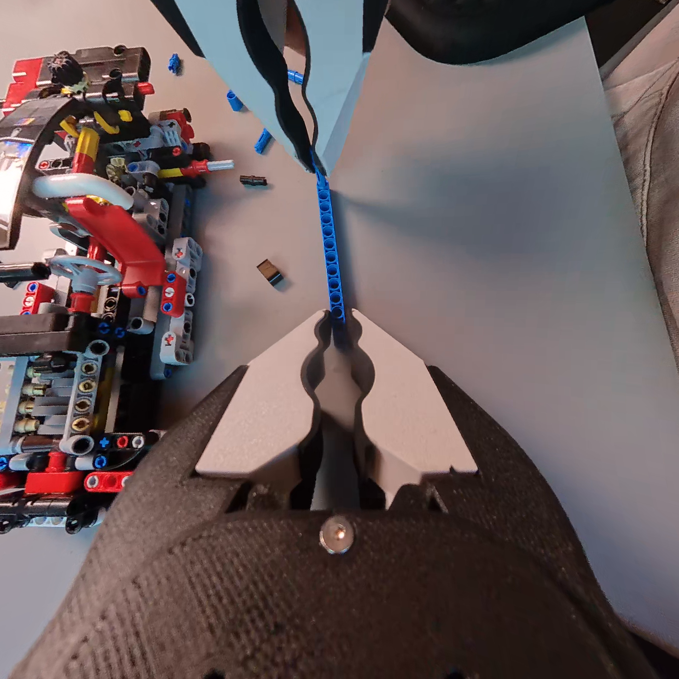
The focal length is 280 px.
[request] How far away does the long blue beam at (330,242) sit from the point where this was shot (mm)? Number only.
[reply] 162
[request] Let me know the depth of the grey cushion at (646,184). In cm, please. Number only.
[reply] 14.8
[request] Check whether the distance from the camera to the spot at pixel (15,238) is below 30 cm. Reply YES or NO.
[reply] YES
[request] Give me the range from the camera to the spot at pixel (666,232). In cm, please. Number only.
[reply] 13.4
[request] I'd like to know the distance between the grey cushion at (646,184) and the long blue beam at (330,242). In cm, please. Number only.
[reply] 16.8
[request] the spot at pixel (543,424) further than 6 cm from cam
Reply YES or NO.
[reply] YES
